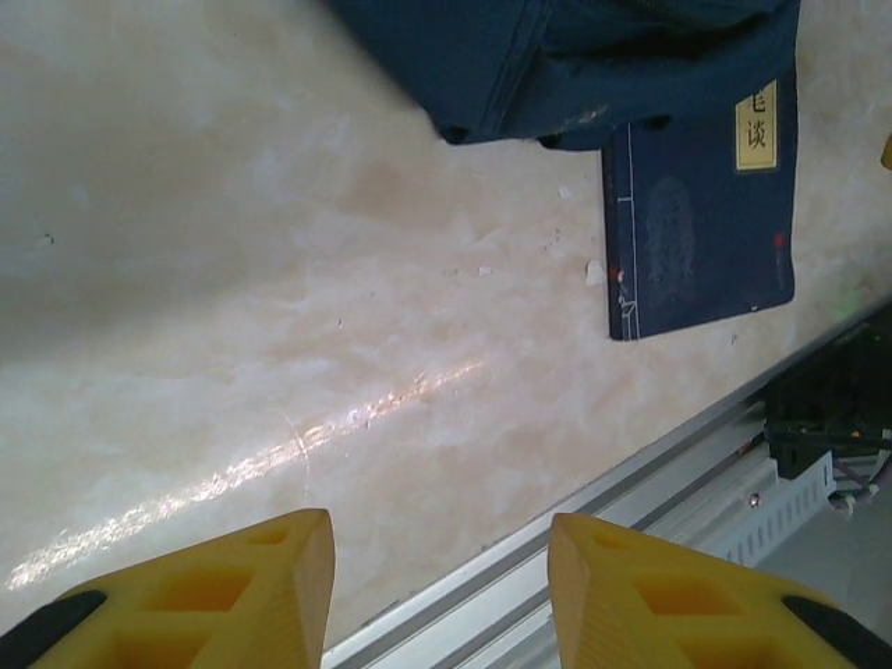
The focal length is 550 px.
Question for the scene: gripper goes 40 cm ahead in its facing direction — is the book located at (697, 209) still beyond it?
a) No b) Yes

a

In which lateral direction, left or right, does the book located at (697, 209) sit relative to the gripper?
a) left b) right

b

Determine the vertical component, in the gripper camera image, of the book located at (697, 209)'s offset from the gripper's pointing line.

Up: 1.0 cm

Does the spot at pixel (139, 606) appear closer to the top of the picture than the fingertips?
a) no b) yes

a

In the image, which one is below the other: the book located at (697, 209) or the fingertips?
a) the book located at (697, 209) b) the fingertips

b

